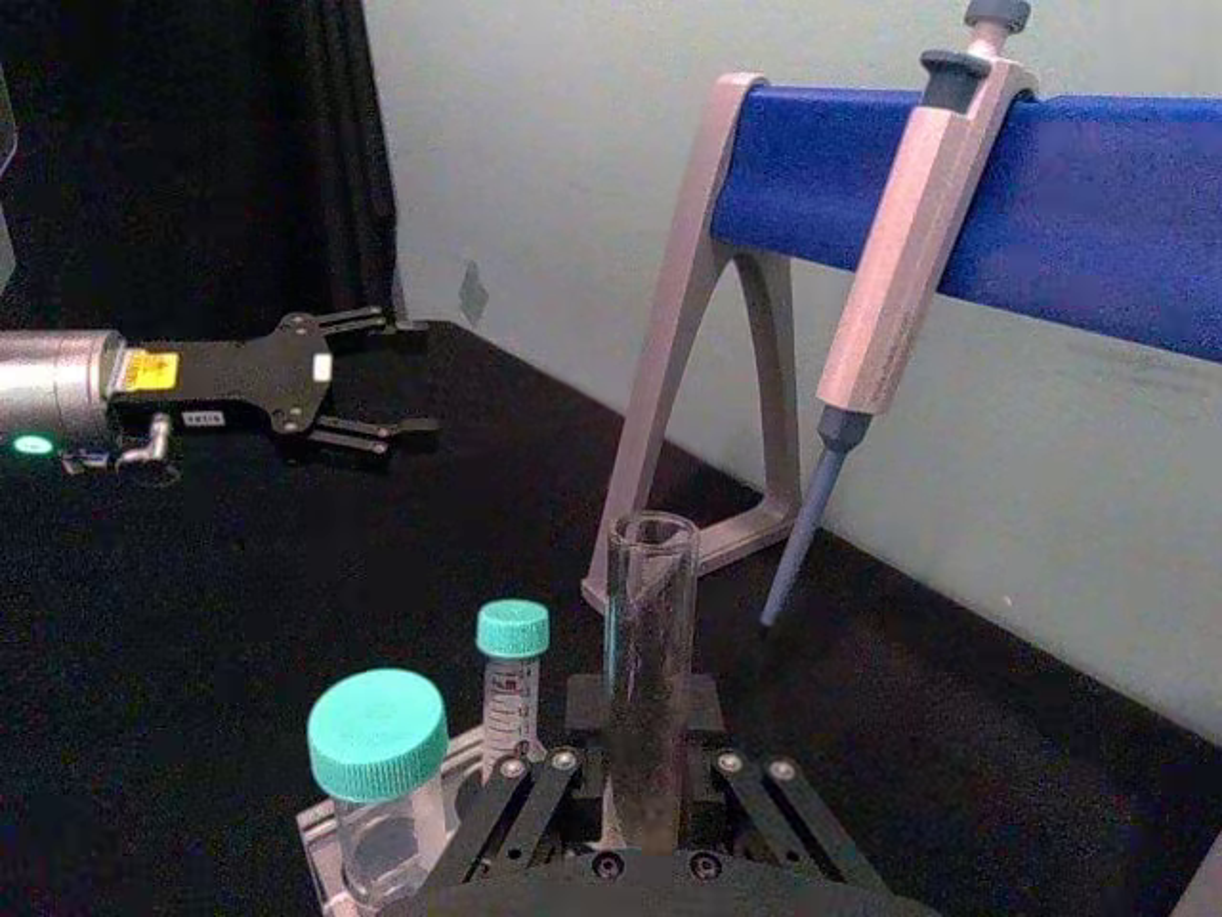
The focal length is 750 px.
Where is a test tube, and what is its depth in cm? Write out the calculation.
Location: (652, 782)
Endpoints: (607, 680), (687, 684)
Size in the image = sqrt((687 - 607)^2 + (684 - 680)^2) = 80 px
Physical size: about 1.5 cm
Depth = focal length * physical size / size in the image = 750 * 1.5 / 80 = 14.1 cm
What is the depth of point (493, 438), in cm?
61.2
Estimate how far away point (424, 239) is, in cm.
89.6
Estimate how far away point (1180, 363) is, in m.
0.319
